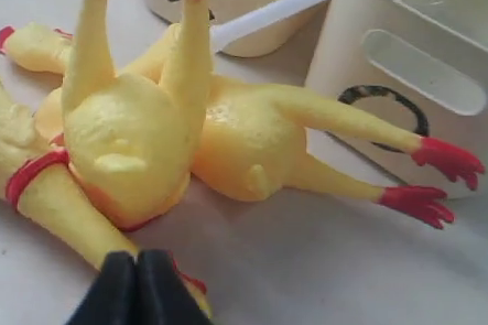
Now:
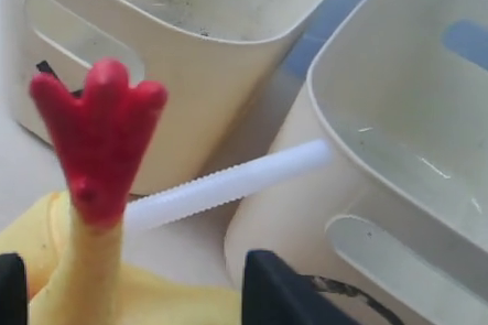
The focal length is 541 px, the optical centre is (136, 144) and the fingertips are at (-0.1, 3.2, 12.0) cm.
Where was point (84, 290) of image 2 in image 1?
[190, 39]
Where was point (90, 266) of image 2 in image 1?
[192, 22]
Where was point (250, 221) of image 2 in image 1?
[317, 65]
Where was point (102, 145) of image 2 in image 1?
out of view
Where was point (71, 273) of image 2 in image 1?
[183, 30]
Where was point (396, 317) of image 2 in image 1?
[415, 106]
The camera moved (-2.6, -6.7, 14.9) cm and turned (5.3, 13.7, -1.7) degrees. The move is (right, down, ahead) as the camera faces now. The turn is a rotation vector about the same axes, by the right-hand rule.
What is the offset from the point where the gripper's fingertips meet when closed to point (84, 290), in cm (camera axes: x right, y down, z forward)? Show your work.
Match in image 1: (190, 39)
Lens distortion: small
Corrected for the turn = (190, 39) rotated by (-5.3, -13.7, 1.7) degrees = (62, 90)
Disparity in y = 90 - 290 = -200 px
Pixels from centre = 90 - 144 = -54 px
Depth = (focal length * move down - pixels from centre * move ahead) / disparity = (541 * (-6.7) - (-54) * 14.9) / (-200) = (-3624.7 - (-804.6)) / (-200) = -2820.1 / (-200) = 14.1 cm
Right of the camera = (x - centre x) * depth / focal length = (84 - 136) * 14.1 / 541 = -1.4 cm
Down from the camera = (y - centre y) * depth / focal length = (290 - 144) * 14.1 / 541 = 3.8 cm
From the fingertips = (right, down, depth) - fingertips = (-1.4, 3.8, 14.1) - (-0.1, 3.2, 12.0) = (-1.3, 0.6, 2.1) cm
Between the fingers? no
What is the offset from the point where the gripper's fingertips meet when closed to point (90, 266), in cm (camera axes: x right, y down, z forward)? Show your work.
Match in image 1: (192, 22)
Lens distortion: small
Corrected for the turn = (192, 22) rotated by (-5.3, -13.7, 1.7) degrees = (65, 73)
Disparity in y = 73 - 266 = -193 px
Pixels from centre = 73 - 144 = -71 px
Depth = (focal length * move down - pixels from centre * move ahead) / disparity = (541 * (-6.7) - (-71) * 14.9) / (-193) = (-3624.7 - (-1057.9)) / (-193) = -2566.8 / (-193) = 13.3 cm
Right of the camera = (x - centre x) * depth / focal length = (90 - 136) * 13.3 / 541 = -1.1 cm
Down from the camera = (y - centre y) * depth / focal length = (266 - 144) * 13.3 / 541 = 3.0 cm
From the fingertips = (right, down, depth) - fingertips = (-1.1, 3.0, 13.3) - (-0.1, 3.2, 12.0) = (-1.0, -0.2, 1.3) cm
Between the fingers? maybe
